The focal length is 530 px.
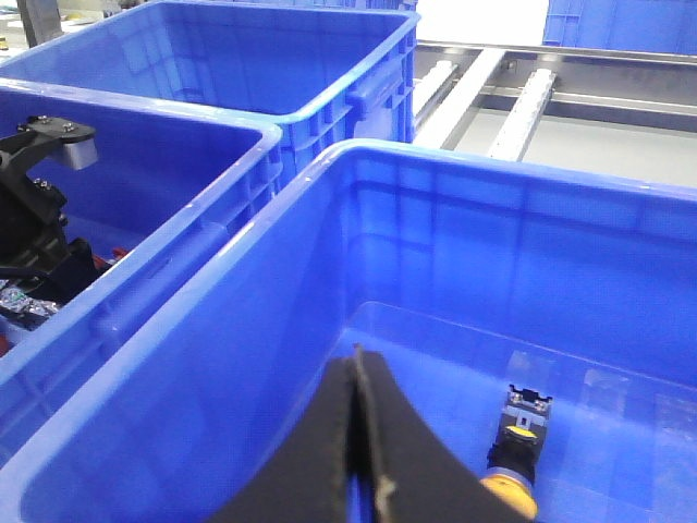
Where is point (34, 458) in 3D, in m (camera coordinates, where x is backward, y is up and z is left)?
(-0.210, -0.081, 0.121)

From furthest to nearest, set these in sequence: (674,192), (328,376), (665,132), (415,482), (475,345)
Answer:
(665,132) > (475,345) > (674,192) > (328,376) > (415,482)

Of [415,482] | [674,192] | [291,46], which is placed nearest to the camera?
[415,482]

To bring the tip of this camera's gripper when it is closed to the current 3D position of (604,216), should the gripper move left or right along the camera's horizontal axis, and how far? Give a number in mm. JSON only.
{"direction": "right", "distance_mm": 162}

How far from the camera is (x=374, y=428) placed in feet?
0.28

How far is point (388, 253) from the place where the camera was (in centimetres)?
44.7

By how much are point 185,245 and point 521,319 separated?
0.26 metres

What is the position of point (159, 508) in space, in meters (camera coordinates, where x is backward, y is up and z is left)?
(-0.282, -0.135, 0.097)

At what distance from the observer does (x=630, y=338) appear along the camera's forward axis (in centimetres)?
39.2

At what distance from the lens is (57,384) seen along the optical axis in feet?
0.92

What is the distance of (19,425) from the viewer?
0.27 metres

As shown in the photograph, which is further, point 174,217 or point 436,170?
point 436,170

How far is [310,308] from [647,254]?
0.23m

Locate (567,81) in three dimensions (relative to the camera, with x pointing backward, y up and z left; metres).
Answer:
(-0.947, 0.294, -0.390)

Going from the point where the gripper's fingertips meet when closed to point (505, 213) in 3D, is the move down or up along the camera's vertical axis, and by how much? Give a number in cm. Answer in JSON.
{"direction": "up", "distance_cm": 5.7}

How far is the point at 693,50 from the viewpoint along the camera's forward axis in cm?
115.6

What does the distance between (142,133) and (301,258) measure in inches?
9.05

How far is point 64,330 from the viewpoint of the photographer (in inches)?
10.73

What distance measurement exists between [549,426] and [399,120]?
1.354 ft

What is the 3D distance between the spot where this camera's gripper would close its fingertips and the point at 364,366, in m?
0.01

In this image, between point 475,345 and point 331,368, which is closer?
point 331,368

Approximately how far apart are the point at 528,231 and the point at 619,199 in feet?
0.20

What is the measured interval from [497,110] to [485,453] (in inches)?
28.76

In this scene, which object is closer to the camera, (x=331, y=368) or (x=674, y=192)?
(x=331, y=368)

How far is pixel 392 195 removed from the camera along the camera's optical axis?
409mm

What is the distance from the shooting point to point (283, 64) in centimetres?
75.9

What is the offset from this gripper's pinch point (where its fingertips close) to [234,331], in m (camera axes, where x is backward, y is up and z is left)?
(-0.196, -0.016, 0.067)
